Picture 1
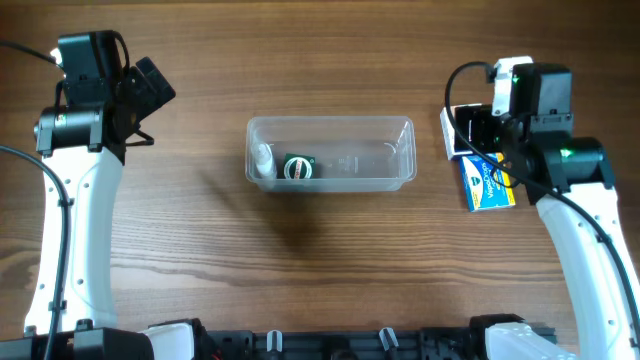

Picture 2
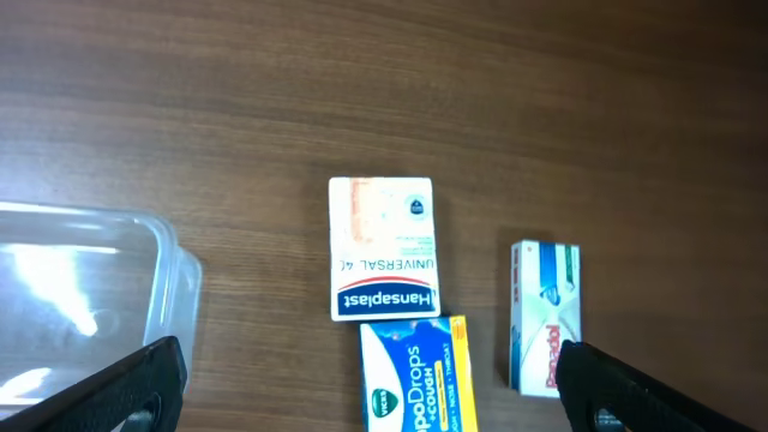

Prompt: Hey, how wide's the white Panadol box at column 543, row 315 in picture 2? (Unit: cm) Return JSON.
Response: {"value_cm": 5.6}

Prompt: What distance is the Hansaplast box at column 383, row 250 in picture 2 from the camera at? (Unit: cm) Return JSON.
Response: {"value_cm": 29.1}

